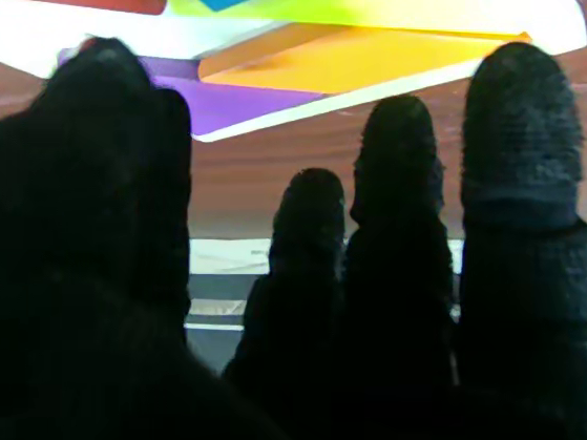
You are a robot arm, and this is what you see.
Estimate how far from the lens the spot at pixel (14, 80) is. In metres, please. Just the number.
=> 0.227
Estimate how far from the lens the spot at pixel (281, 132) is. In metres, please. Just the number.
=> 0.262
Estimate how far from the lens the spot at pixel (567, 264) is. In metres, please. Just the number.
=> 0.106
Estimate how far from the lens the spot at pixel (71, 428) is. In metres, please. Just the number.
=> 0.057
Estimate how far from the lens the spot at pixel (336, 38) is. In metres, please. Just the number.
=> 0.169
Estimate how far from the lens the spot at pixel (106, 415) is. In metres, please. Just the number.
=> 0.059
